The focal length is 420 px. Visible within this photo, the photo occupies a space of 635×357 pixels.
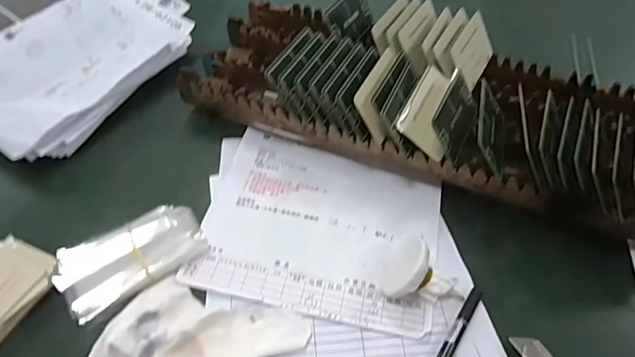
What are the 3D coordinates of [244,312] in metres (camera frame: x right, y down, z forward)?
(-0.057, 0.106, 0.333)

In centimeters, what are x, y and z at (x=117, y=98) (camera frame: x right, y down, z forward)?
(-21.3, -8.4, 45.8)

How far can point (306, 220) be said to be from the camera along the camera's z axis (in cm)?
39.1

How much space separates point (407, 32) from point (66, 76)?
35.4 cm

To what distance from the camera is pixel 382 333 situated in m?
0.33

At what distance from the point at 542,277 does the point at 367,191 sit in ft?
0.56

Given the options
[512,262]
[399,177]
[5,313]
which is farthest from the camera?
[399,177]

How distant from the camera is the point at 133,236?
1.202ft

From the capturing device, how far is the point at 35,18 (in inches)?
18.47

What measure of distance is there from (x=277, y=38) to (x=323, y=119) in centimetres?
15.1

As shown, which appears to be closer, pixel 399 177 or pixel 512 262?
pixel 512 262

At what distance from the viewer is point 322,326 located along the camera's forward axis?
33.1 cm

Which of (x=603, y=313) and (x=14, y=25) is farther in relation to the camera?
(x=14, y=25)

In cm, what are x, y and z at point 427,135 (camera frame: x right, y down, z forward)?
(9.8, -3.8, 37.5)

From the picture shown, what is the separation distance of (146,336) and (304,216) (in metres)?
0.16

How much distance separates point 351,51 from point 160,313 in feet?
0.94

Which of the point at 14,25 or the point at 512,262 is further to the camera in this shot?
the point at 14,25

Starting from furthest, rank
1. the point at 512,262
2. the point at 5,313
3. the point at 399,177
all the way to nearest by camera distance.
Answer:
the point at 399,177
the point at 512,262
the point at 5,313

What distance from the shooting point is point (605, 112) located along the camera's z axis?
0.41 m

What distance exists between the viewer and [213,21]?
1.973 feet

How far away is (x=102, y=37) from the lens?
47.5 centimetres

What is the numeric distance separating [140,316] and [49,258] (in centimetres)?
10.0

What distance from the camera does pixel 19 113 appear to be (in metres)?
0.42
